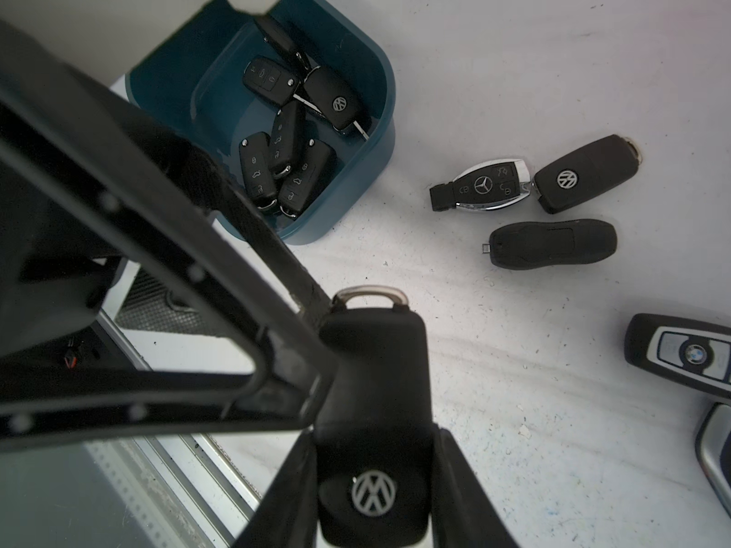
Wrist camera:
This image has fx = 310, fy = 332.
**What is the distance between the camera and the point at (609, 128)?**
0.228 metres.

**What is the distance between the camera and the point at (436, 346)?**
0.243 metres.

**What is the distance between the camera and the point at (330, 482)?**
0.082 metres.

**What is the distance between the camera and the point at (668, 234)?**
0.210 metres.

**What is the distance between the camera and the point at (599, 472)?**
0.204 metres.

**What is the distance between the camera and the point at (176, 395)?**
0.065 metres.

